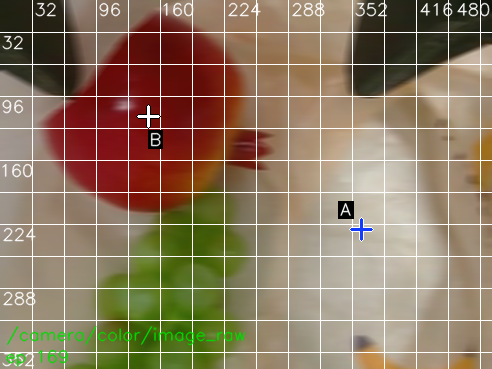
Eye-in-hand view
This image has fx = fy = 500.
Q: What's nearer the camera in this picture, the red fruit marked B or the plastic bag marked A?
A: red fruit
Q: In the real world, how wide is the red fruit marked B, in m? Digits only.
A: 0.068
